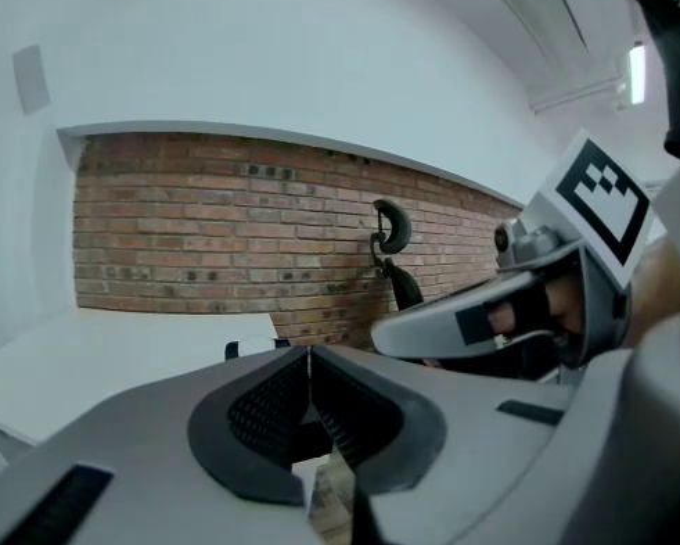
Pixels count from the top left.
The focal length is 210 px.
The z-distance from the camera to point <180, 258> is 61.3 cm.
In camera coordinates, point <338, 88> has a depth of 63.0 cm.
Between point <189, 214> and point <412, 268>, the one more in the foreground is point <189, 214>.
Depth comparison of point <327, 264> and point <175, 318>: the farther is point <327, 264>.
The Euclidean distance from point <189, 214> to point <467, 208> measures 157.2 cm.
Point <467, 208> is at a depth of 129.2 cm.
